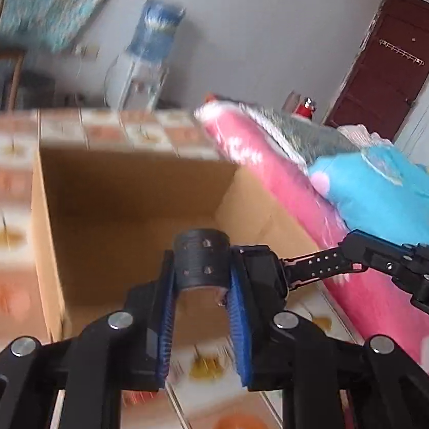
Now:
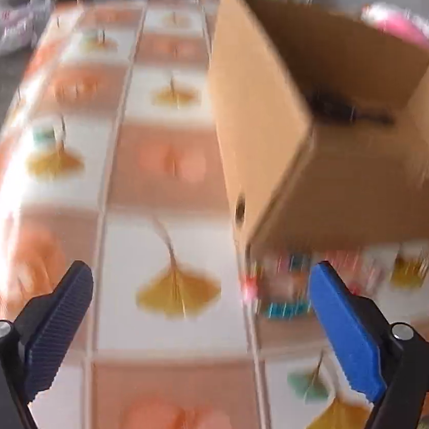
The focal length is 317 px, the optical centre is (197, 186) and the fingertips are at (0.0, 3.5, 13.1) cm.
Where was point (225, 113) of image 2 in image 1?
[40, 260]
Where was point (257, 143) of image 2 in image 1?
[53, 298]
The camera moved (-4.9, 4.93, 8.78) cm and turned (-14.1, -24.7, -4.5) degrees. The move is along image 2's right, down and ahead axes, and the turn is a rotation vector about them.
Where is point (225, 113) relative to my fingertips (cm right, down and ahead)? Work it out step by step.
In image 1: (40, 260)
Lens distortion: too large to triangulate
Depth ≈ 25.3 cm
Right of the camera = (x − centre x) × depth / focal length = (225 − 197) × 25.3 / 317 = 2.2 cm
Down from the camera = (y − centre y) × depth / focal length = (113 − 186) × 25.3 / 317 = -5.8 cm
From the fingertips = (right, down, depth) − fingertips = (2.2, -5.8, 25.3) − (0.0, 3.5, 13.1) = (2.2, -9.3, 12.2) cm
Between the fingers? no
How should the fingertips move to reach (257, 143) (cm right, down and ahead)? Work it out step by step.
In image 1: (53, 298)
Lens distortion: too large to triangulate
Depth ≈ 18.0 cm
Right of the camera = (x − centre x) × depth / focal length = (257 − 197) × 18.0 / 317 = 3.4 cm
Down from the camera = (y − centre y) × depth / focal length = (143 − 186) × 18.0 / 317 = -2.4 cm
From the fingertips = (right, down, depth) − fingertips = (3.4, -2.4, 18.0) − (0.0, 3.5, 13.1) = (3.4, -5.9, 4.9) cm
Between the fingers? no
